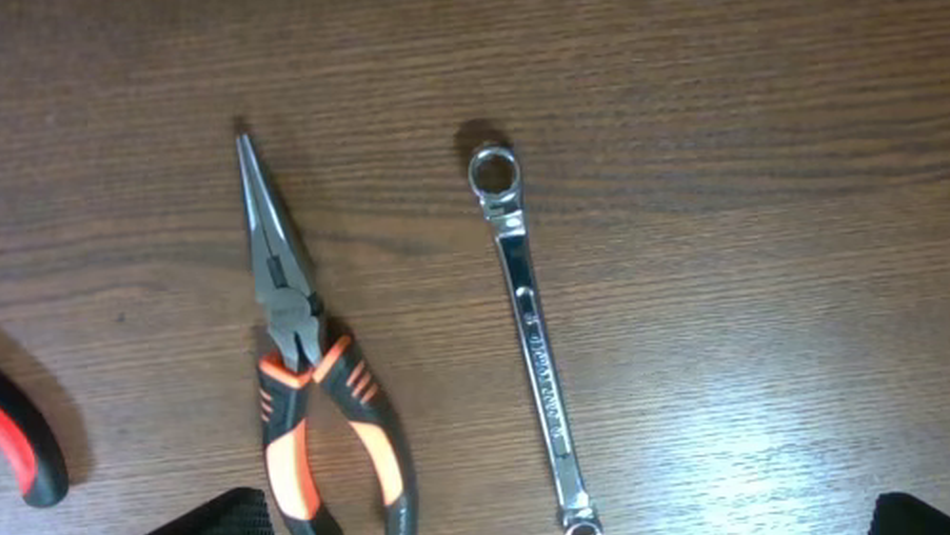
Please report the distance between the fingertips and the handle @ (343, 377). A rough figure will do. Answer: 15 cm
Does reaching the wrench mean moving the hand left or right? Answer: left
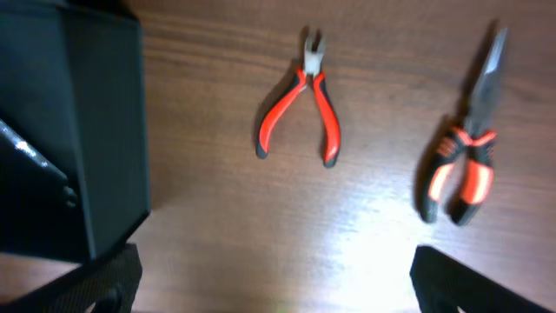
Please report the distance between the fingertips and the handle @ (319, 85). A rough figure will do. Answer: 16 cm
Does reaching the orange pliers @ (314, 56) mean moving the hand left or right? Answer: right
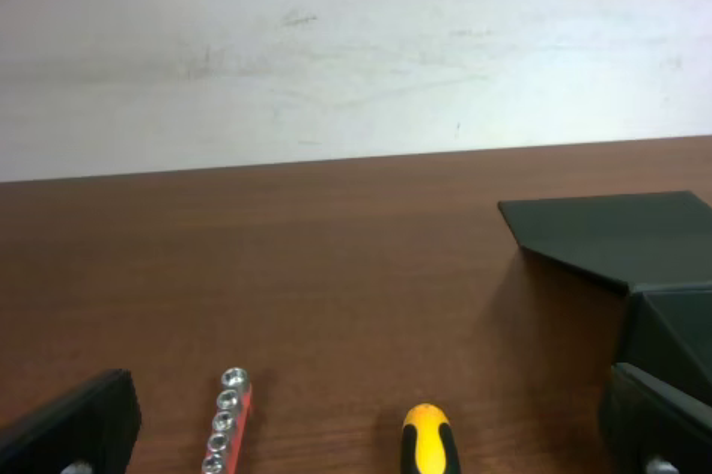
Please report the distance between the fingertips and the handle. A rough figure will do. Answer: 16 cm
